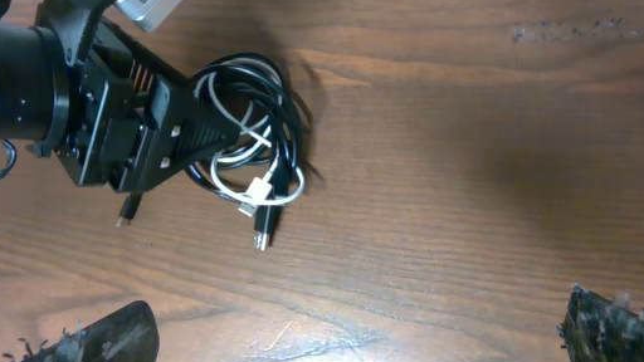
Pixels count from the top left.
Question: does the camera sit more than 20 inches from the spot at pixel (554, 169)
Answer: no

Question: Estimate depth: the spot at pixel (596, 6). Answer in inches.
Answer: 10.7 inches

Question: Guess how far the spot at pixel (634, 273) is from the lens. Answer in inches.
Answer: 9.0 inches

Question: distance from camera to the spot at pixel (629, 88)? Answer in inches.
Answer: 10.0 inches

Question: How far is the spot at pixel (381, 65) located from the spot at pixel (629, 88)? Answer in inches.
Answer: 6.6 inches

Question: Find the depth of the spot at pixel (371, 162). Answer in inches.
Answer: 11.5 inches

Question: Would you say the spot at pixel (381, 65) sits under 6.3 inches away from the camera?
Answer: no

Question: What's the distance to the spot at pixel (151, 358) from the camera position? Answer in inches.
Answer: 3.8 inches

